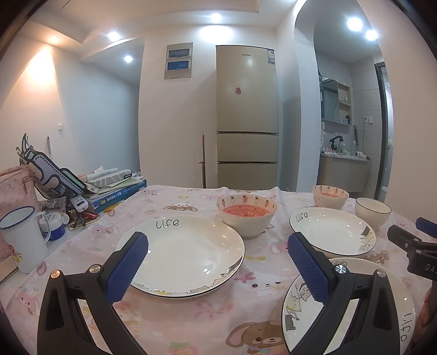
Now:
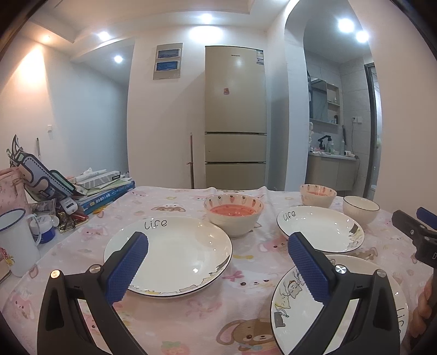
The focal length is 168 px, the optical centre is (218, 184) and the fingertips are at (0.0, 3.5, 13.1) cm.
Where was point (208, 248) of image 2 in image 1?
[220, 249]
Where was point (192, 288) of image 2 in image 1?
[204, 289]
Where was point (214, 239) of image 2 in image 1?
[226, 239]
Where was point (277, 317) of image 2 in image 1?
[288, 320]
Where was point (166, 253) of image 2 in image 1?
[177, 253]
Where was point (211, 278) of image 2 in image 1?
[223, 279]
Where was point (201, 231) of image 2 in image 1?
[214, 232]
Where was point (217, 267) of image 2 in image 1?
[229, 268]
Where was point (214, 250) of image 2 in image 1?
[226, 251]
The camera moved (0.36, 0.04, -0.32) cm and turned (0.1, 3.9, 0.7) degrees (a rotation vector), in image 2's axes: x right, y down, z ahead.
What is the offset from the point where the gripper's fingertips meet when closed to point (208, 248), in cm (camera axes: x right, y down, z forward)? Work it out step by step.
Match in image 1: (220, 249)
Lens distortion: small
With the camera's turn undone = (220, 249) rotated by (-0.1, -3.9, -0.7) degrees = (209, 249)
Shift in x = 209 - 208 = 1 px, too small to triangulate
Estimated depth: about 26.6 cm
Right of the camera: about -1.7 cm
Down from the camera: about 10.8 cm
Offset = (right, down, depth) - fingertips = (-1.7, 10.8, 26.6) - (0.0, 3.5, 13.1) = (-1.7, 7.3, 13.5) cm
Would closing now pinch that exact spot? no
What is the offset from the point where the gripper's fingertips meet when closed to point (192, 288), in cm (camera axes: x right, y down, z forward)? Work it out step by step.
Match in image 1: (204, 289)
Lens distortion: too large to triangulate
Estimated depth: about 16.0 cm
Right of the camera: about -2.8 cm
Down from the camera: about 11.6 cm
Offset = (right, down, depth) - fingertips = (-2.8, 11.6, 16.0) - (0.0, 3.5, 13.1) = (-2.8, 8.1, 2.9) cm
Would closing now pinch that exact spot? no
